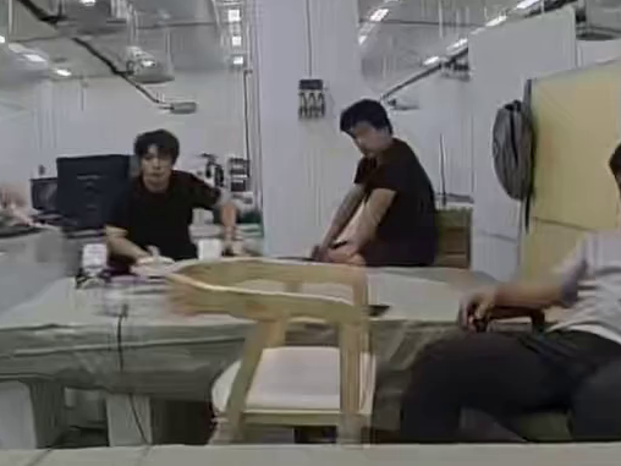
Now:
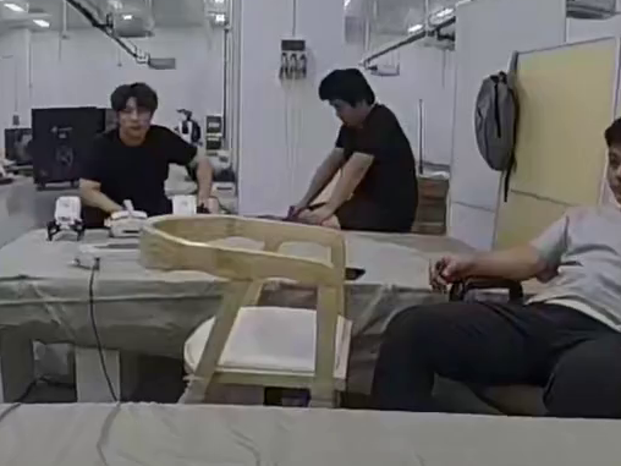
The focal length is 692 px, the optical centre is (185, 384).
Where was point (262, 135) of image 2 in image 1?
[285, 175]
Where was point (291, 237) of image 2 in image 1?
[312, 277]
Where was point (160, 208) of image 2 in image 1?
[185, 253]
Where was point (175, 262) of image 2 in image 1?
[200, 306]
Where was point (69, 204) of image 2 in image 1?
[96, 252]
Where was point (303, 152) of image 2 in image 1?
[325, 190]
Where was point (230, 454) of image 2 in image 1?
out of view
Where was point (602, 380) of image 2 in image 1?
out of view
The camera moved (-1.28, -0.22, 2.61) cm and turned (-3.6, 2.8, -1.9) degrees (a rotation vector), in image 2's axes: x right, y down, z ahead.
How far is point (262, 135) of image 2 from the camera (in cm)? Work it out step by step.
Match in image 1: (285, 175)
Lens distortion: too large to triangulate
Estimated depth ≈ 623.4 cm
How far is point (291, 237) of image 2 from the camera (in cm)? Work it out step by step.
Match in image 1: (312, 277)
Lens distortion: small
Corrected for the turn = (312, 277) rotated by (3.6, -2.8, 1.9) degrees = (283, 237)
Disparity in x = 283 − 291 = -8 px, too small to triangulate
Estimated depth ≈ 173.0 cm
